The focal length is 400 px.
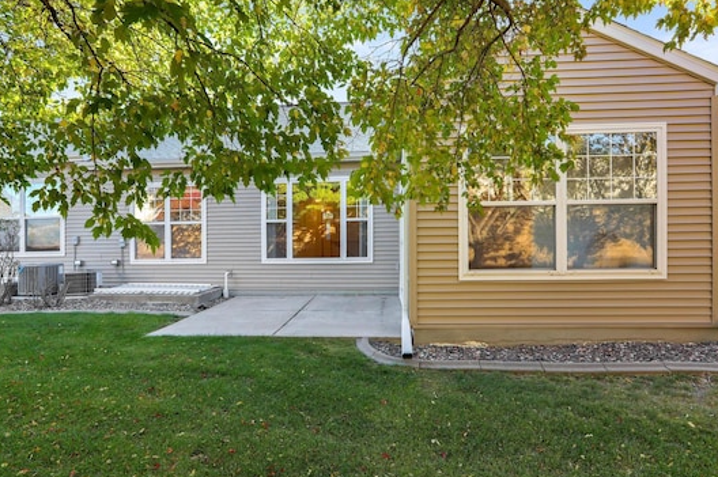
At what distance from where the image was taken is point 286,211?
934 centimetres

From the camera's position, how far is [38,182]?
31.1ft

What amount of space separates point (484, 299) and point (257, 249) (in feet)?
18.8

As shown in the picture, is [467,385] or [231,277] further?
[231,277]

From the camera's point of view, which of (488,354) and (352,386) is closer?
(352,386)

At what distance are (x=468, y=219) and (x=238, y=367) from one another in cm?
347

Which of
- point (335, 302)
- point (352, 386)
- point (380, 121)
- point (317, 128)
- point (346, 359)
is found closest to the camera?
point (317, 128)

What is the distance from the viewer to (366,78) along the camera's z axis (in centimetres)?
348

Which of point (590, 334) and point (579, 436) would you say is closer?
point (579, 436)

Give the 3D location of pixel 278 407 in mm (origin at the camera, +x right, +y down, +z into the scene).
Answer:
(-707, 1470, 3444)

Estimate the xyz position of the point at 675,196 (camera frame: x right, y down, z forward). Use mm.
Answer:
(4139, -551, 5298)

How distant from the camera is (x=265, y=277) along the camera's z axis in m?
9.40

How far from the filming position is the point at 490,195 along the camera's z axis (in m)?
5.48

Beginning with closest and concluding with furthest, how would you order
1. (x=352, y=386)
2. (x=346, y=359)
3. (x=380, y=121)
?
(x=380, y=121) → (x=352, y=386) → (x=346, y=359)

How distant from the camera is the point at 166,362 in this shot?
4558 mm

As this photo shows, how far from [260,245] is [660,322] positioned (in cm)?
759

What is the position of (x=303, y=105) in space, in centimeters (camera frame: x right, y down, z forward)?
(-37, -88, 263)

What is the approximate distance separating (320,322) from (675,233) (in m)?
5.12

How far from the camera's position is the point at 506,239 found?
5502 millimetres

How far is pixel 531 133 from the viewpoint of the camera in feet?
11.3

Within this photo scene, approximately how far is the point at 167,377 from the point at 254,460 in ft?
6.32

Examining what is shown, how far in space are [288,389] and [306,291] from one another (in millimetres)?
5539

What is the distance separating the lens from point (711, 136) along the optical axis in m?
5.28
